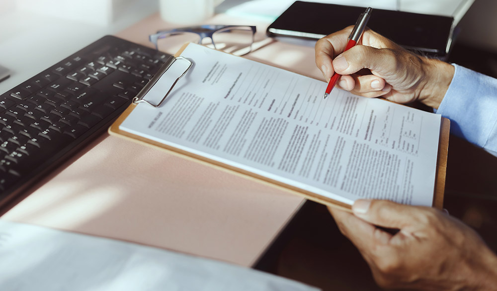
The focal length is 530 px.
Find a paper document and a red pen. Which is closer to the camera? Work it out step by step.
Paper document: pixel (293, 131), depth ~ 48.2 cm
Red pen: pixel (351, 44), depth ~ 56.9 cm
Comparison: 48.2 < 56.9
Closer to the camera: paper document
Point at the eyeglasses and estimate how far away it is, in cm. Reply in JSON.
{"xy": [207, 32], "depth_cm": 62.7}
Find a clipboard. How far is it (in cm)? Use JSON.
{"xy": [252, 175], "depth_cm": 44.6}
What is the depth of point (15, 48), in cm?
59.5
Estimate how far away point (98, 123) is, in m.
0.488
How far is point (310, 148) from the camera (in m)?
0.468
